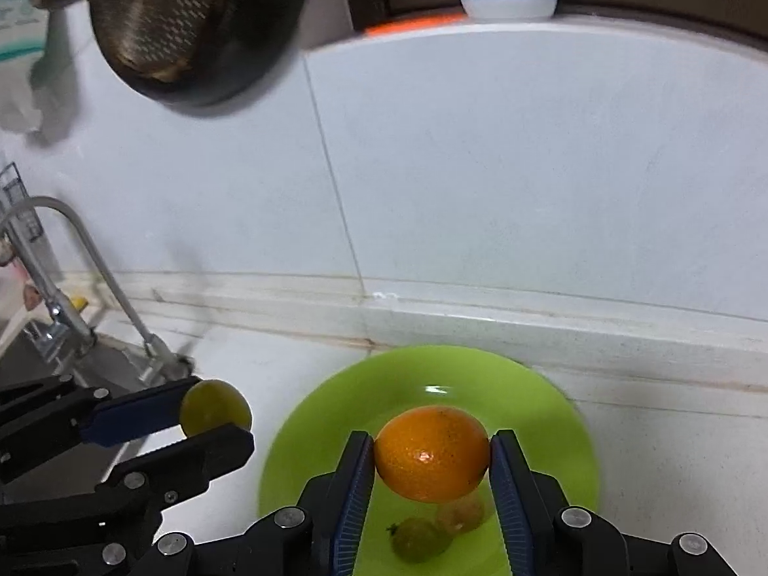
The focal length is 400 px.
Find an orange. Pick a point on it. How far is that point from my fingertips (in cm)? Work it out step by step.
Where the fingertips would meet: at (434, 443), depth ≈ 12.9 cm
Orange: at (434, 451), depth ≈ 10.8 cm
Forward = object depth − fingertip depth = 10.8 − 12.9 = -2.1 cm
Right of the fingertips ≈ 0.0 cm
Down from the fingertips ≈ -0.4 cm
Distance = √(forward² + right² + down²) = √((-2.1)² + 0.0² + (-0.4)²) = 2.1 cm
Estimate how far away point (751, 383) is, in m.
0.255
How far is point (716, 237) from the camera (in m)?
0.208
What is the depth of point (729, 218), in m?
0.196
